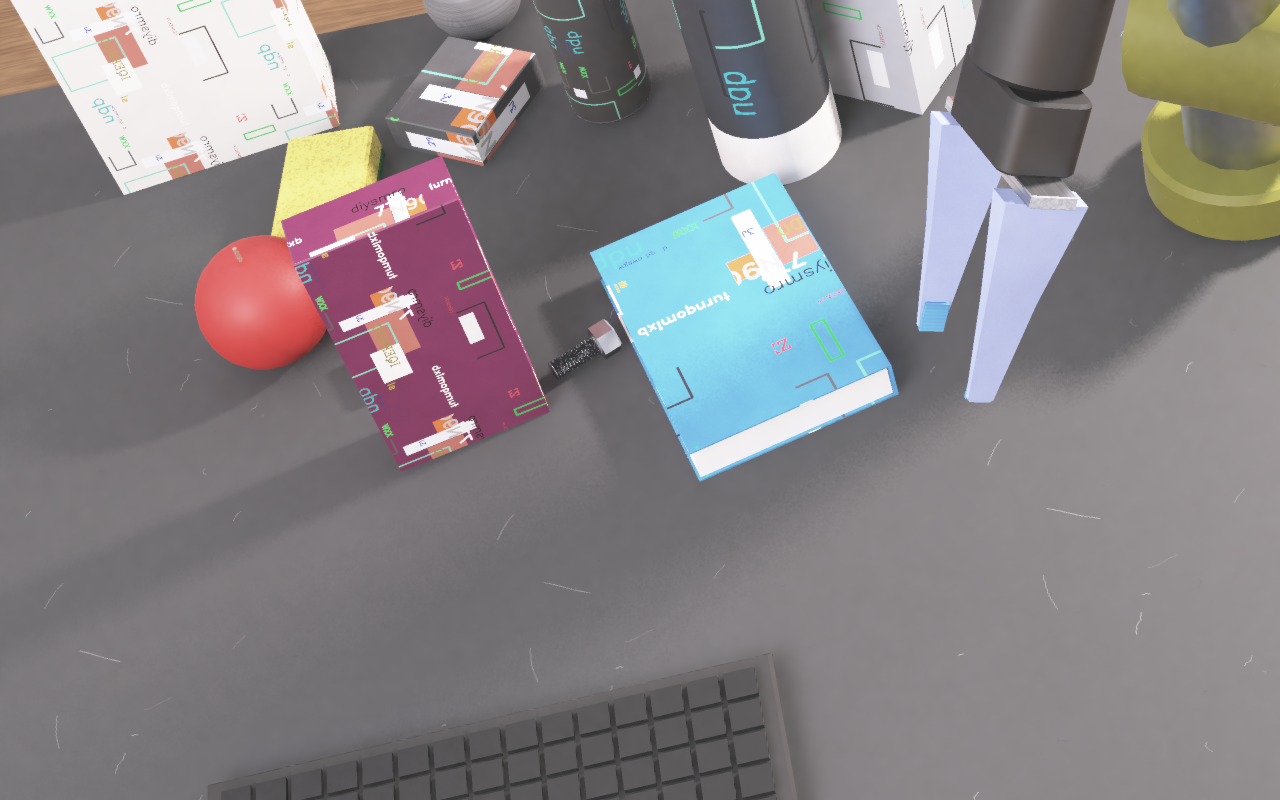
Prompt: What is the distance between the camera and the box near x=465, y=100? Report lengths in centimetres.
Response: Roughly 150 centimetres

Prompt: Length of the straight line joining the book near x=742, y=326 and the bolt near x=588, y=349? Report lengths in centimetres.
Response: Roughly 9 centimetres

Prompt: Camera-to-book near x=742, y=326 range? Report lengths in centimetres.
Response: Roughly 132 centimetres

